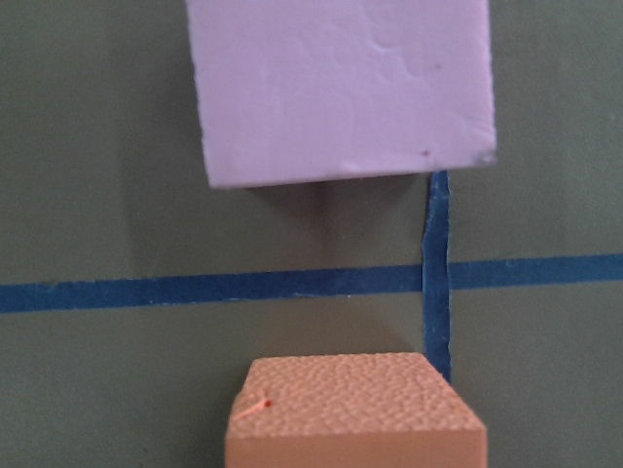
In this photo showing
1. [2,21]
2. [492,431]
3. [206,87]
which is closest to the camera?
[206,87]

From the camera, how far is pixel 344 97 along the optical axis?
95 millimetres

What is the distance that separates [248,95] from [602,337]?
0.507 feet

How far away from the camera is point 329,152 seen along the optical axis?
97 mm

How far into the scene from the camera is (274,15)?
93 millimetres

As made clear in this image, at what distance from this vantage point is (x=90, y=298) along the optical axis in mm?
157

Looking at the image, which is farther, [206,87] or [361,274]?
[361,274]

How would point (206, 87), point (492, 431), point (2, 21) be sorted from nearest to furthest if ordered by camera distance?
1. point (206, 87)
2. point (2, 21)
3. point (492, 431)

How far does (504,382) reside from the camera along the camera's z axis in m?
0.17

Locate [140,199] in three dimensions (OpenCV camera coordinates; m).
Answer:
(-0.058, -0.012, 0.154)

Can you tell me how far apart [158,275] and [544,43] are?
0.15 m

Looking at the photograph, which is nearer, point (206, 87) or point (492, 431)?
point (206, 87)

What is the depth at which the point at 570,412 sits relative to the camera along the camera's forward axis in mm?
168

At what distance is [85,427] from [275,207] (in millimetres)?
104

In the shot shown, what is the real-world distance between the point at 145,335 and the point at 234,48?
0.11m

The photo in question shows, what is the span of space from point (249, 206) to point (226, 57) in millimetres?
68

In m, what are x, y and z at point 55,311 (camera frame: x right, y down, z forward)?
(-0.089, 0.026, 0.157)

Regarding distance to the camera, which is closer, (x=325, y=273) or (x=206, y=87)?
(x=206, y=87)

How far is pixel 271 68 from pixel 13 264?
0.394ft

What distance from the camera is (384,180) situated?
157 millimetres

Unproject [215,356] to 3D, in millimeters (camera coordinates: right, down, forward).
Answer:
(-34, 43, 160)

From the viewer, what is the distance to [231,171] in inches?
3.80

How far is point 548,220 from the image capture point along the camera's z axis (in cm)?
16.1
